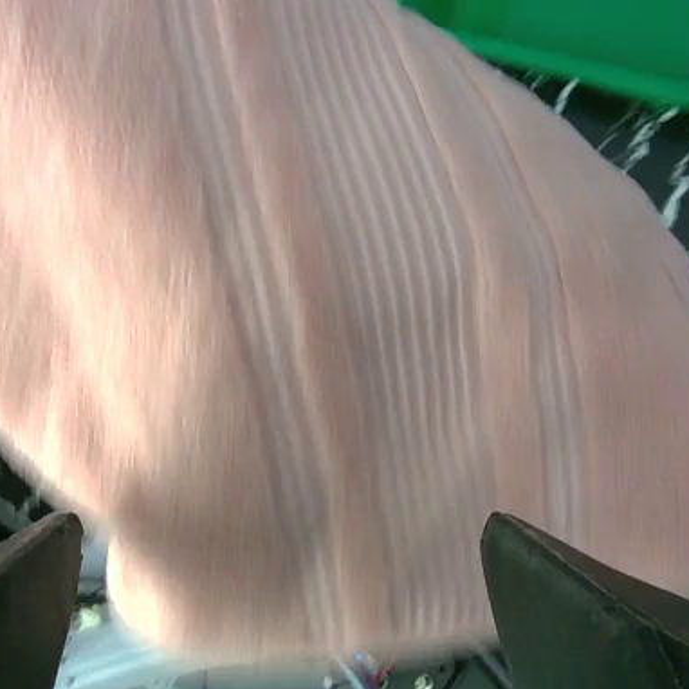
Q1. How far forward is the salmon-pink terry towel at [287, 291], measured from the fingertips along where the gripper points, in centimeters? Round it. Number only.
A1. 3

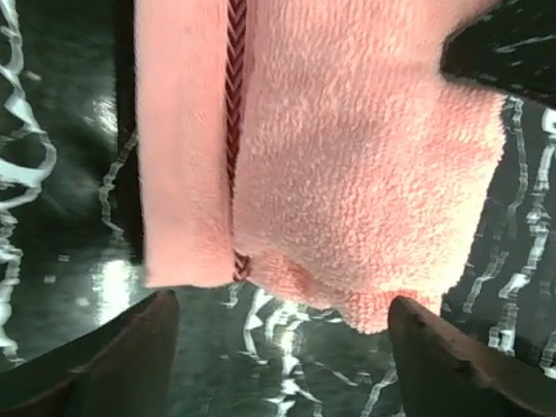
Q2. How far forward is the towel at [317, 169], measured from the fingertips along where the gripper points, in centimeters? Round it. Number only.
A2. 4

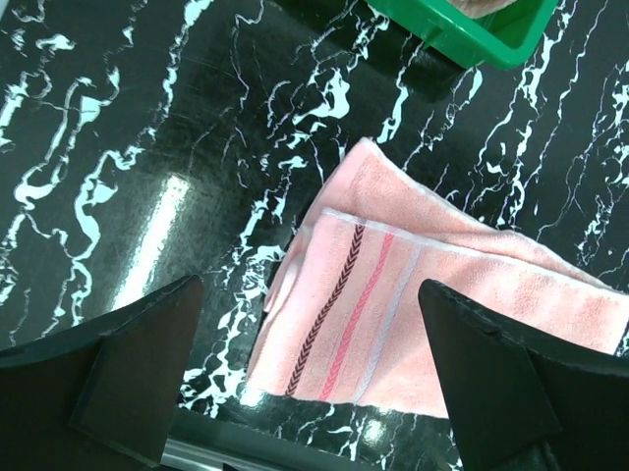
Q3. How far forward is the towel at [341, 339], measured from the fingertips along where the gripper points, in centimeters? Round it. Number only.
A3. 6

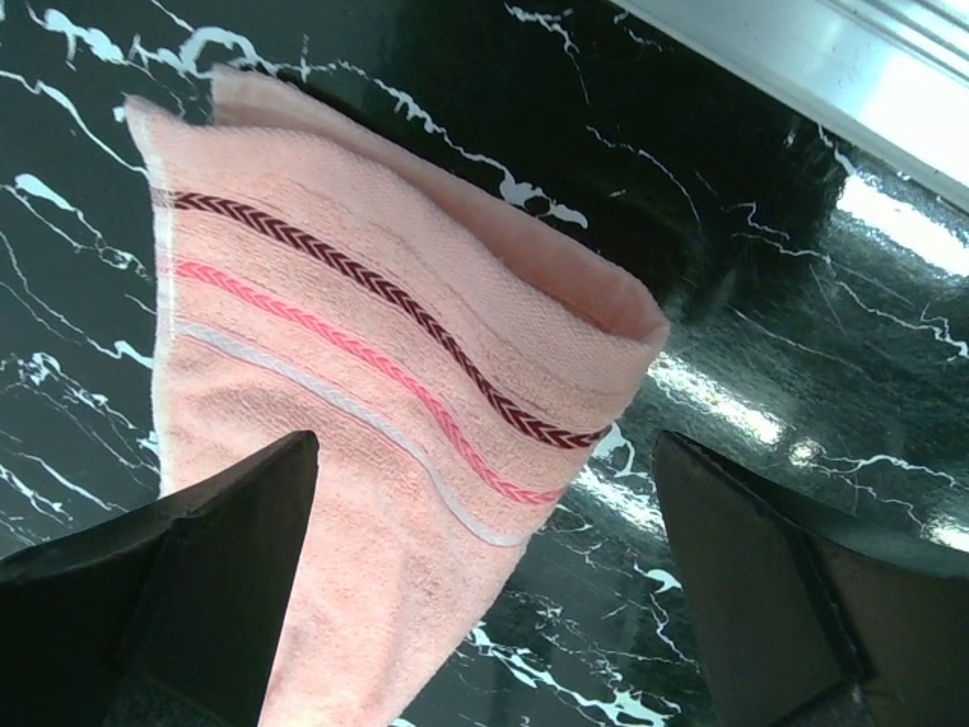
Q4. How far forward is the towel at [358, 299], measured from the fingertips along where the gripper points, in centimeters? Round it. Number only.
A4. 6

